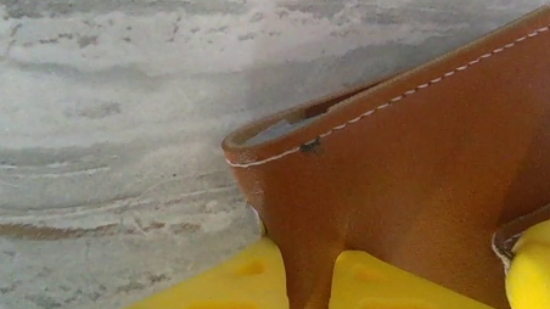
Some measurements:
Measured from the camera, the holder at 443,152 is 3.6 inches away.
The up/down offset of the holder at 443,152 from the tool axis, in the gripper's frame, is 0.9 inches up.
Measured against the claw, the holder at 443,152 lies right.
